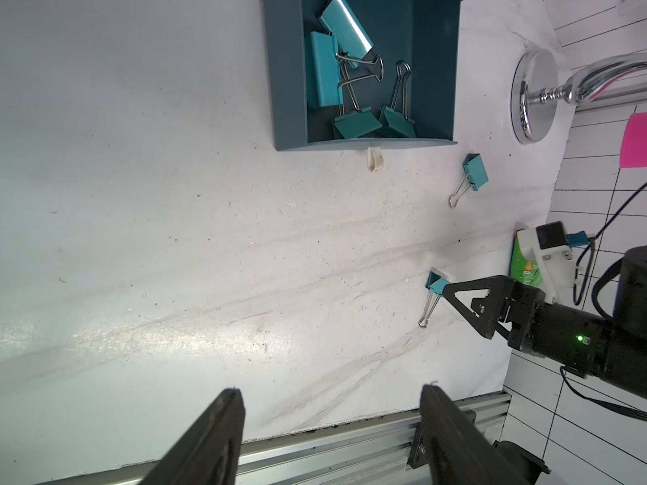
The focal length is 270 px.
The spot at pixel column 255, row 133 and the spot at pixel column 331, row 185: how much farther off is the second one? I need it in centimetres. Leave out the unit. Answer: 5.4
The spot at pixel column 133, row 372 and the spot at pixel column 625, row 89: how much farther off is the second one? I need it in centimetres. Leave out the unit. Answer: 43.2
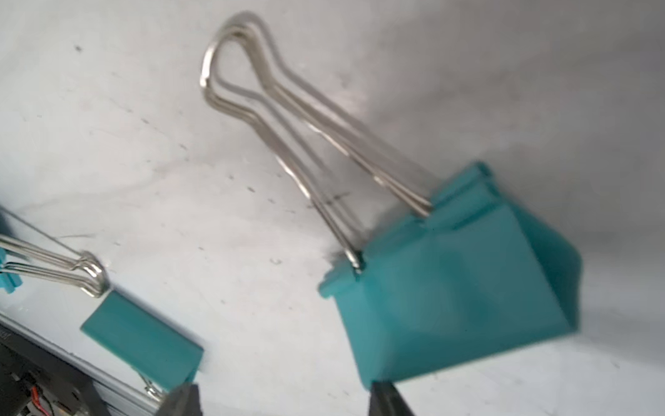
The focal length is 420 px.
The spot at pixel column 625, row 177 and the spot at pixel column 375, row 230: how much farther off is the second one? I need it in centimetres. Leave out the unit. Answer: 2.8
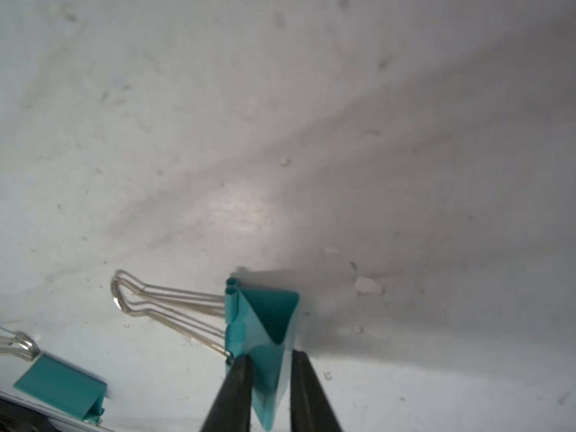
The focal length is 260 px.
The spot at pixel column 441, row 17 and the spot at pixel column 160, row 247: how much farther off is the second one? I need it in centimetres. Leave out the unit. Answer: 4.1
